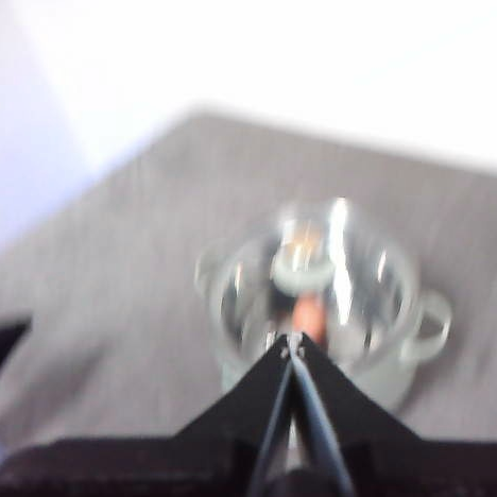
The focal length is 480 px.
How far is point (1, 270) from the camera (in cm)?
82.4
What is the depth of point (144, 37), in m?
1.123
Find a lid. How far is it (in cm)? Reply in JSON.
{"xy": [312, 267], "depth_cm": 49.0}
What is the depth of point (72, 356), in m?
0.675
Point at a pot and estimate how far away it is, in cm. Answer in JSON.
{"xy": [413, 366], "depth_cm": 51.8}
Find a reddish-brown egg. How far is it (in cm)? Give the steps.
Position in the image: (309, 312)
Endpoints: (291, 319), (325, 319)
Size in the image = 325 - 291 = 34 px
Physical size: about 4.0 cm
Distance from the camera = focal length * physical size / size in the image = 480 * 4.0 / 34 = 56.5 cm
